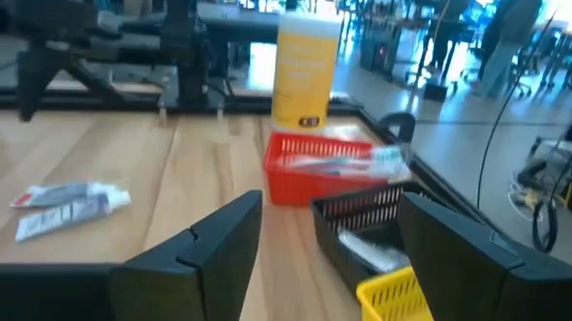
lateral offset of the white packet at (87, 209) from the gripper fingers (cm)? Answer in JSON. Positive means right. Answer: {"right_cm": -24.3}
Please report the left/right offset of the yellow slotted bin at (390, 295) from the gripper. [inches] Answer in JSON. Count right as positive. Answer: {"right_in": 2.2}
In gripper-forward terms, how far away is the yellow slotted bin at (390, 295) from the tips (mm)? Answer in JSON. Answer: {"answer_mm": 98}
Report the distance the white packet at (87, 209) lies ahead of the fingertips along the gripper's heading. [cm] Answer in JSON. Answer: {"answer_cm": 19.0}
